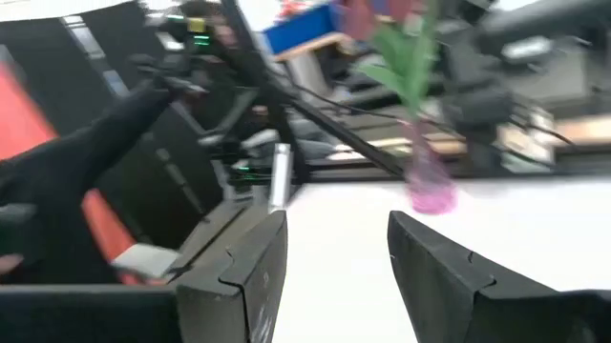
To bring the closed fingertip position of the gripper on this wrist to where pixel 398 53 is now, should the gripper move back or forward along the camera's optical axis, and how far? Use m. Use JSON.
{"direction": "forward", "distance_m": 0.227}

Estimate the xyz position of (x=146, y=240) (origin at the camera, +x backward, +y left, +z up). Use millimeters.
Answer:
(-2275, 1212, -510)

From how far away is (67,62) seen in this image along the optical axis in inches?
74.62

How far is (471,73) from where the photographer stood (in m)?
0.45

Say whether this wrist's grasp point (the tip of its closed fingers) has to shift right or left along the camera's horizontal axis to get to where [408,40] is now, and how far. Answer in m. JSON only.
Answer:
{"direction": "right", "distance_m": 0.095}

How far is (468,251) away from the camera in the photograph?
7.4 centimetres

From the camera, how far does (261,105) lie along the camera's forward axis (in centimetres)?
61.2

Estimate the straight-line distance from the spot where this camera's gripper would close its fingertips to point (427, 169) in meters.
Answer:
0.37

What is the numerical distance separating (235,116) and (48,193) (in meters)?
0.40

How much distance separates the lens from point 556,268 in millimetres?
324

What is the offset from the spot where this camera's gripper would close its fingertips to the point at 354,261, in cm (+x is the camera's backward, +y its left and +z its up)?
(-33.5, -5.5, -11.1)

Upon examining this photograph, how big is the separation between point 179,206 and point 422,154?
2476 millimetres

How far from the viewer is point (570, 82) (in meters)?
2.37

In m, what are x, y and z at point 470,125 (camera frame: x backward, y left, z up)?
(-0.452, -0.237, 0.069)

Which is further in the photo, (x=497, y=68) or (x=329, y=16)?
(x=329, y=16)

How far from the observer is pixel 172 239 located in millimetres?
2458

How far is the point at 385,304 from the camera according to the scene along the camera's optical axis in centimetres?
36.4

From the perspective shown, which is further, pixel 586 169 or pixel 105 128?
pixel 105 128

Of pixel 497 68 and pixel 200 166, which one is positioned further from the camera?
pixel 200 166

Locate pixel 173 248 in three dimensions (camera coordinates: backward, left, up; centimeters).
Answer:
(-245.6, 109.1, -61.1)

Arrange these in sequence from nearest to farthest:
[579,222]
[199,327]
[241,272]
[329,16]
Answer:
[199,327], [241,272], [579,222], [329,16]

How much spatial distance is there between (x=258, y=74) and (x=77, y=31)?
2096 mm

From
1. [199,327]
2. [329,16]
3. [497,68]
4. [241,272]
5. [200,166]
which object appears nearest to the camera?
[199,327]

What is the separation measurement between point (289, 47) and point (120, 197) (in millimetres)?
1611

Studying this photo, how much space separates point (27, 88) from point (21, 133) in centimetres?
29.3

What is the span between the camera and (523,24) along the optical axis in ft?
2.33

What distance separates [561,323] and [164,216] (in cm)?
268.9
